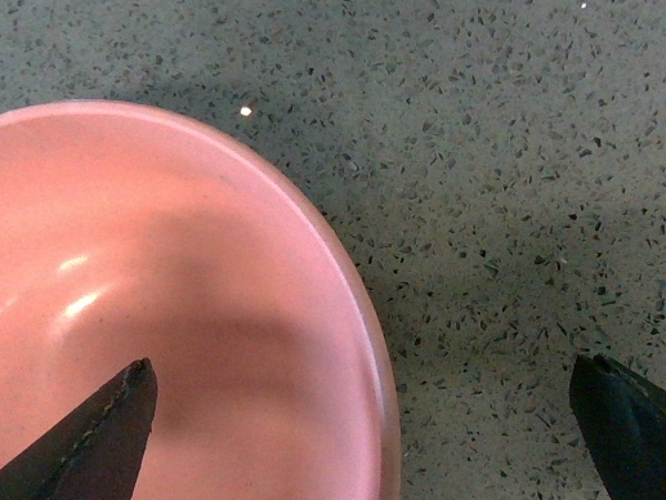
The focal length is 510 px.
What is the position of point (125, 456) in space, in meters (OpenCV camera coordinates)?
(-0.036, 0.035, 0.085)

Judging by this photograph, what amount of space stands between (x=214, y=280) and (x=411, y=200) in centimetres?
6.1

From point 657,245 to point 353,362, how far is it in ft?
0.319

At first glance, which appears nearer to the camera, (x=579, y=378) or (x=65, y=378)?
(x=579, y=378)

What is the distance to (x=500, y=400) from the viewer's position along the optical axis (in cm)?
13.8

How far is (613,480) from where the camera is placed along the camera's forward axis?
9.1 cm

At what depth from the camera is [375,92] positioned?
0.158 meters

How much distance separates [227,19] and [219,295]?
0.095m

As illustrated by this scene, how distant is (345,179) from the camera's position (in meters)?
0.155

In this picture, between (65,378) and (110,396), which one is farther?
(65,378)

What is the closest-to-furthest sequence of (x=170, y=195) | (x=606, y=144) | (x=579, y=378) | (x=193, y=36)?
(x=579, y=378)
(x=170, y=195)
(x=606, y=144)
(x=193, y=36)

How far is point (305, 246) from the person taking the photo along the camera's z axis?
0.313 feet

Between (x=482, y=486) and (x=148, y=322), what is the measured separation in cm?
10.1

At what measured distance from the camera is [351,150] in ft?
0.513

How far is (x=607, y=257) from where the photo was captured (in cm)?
14.1

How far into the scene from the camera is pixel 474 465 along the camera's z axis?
136mm

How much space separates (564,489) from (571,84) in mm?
110

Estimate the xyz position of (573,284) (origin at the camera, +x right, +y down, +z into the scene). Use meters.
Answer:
(0.064, 0.009, 0.140)

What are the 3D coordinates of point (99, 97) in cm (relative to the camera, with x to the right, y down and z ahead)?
(-8.1, -5.3, 17.3)

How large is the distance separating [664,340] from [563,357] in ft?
0.082

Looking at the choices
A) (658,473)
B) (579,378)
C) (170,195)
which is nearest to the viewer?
(658,473)

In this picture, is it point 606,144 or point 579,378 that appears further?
point 606,144

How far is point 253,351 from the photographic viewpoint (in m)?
0.138
